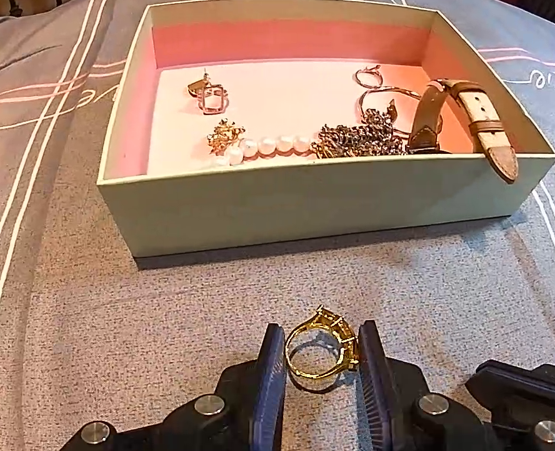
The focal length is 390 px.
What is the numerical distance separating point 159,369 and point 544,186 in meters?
0.235

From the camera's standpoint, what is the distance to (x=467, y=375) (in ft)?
0.433

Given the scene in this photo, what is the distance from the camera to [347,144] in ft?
0.671

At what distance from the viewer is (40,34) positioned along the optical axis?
0.977 feet

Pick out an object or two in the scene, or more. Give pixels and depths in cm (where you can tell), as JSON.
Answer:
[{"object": "gold ring", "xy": [320, 350]}, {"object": "bed cover", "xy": [199, 314], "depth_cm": 14.5}]

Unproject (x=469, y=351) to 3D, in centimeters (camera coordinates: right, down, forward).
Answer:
(7.8, 5.2, 13.8)

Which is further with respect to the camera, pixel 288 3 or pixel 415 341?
pixel 288 3

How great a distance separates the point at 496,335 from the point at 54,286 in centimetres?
19.7

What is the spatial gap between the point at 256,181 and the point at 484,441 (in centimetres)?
10.5

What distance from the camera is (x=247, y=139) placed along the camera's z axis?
0.195 m

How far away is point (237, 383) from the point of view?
3.58 inches

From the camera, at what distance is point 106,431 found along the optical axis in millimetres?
69

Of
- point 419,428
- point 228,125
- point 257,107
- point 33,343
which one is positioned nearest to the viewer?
point 419,428

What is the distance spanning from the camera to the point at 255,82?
235 mm

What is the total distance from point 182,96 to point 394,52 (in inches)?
6.11

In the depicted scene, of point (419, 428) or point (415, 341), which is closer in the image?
point (419, 428)

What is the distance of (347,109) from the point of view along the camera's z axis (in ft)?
0.738

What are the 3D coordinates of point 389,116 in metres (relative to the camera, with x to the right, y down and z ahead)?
(0.066, -0.066, 0.217)
